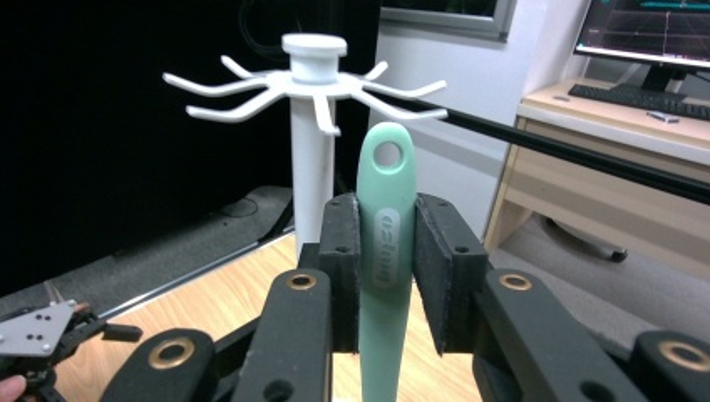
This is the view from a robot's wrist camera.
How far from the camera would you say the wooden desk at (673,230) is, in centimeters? About 112.2 cm from the camera.
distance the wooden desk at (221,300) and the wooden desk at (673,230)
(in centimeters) Estimated: 132.6 cm.
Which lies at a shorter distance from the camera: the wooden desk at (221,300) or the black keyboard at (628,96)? The wooden desk is closest.
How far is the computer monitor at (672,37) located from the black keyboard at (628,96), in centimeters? Roughly 21.6 cm in a straight line.
